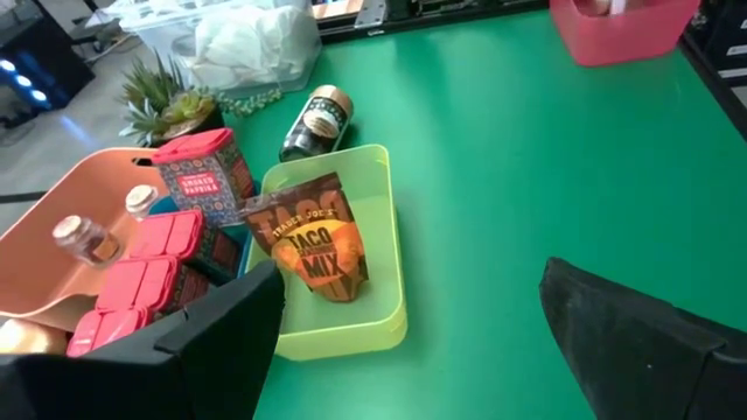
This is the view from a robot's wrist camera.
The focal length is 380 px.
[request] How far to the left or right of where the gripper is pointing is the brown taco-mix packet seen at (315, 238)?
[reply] 5.9 centimeters left
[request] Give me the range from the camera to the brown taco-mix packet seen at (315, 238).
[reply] 29.8 centimeters
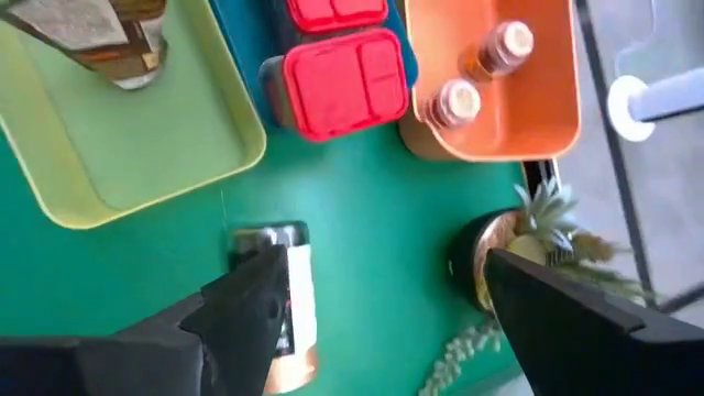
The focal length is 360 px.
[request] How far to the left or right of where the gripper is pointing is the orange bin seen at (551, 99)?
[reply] 16.8 centimeters right
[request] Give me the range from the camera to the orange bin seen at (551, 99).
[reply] 32.6 centimeters
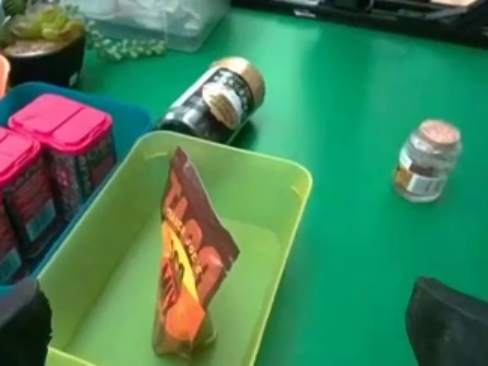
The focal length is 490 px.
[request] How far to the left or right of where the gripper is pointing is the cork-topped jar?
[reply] 17.9 centimeters right
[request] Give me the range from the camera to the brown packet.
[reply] 24.6 centimeters
